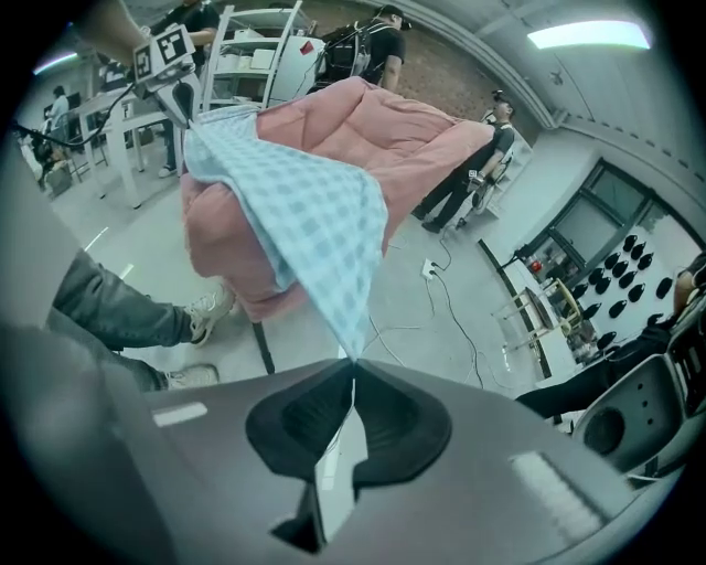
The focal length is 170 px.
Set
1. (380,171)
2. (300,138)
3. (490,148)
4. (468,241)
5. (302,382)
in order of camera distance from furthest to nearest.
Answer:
(468,241) → (490,148) → (300,138) → (380,171) → (302,382)

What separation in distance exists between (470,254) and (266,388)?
250.8 cm

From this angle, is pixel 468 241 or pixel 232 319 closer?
pixel 232 319

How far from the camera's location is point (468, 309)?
1209 mm

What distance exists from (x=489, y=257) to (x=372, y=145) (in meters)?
2.809

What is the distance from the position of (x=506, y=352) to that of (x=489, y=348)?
30.9 cm

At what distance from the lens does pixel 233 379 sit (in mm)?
429

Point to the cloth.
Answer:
[310, 209]

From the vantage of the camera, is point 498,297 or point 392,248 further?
point 498,297

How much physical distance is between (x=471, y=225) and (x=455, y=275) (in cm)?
204.3

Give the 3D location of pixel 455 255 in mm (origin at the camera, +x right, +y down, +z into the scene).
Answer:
(1097, -244, 1735)

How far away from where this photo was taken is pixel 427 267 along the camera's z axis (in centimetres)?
128.4

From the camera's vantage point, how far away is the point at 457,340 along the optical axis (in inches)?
37.89

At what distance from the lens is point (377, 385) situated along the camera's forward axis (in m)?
0.087

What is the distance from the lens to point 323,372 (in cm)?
8.9

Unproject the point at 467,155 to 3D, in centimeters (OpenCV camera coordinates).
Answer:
(24.8, -27.9, 29.0)

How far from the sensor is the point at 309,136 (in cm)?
49.9

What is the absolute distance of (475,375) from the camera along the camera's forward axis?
2.748 ft
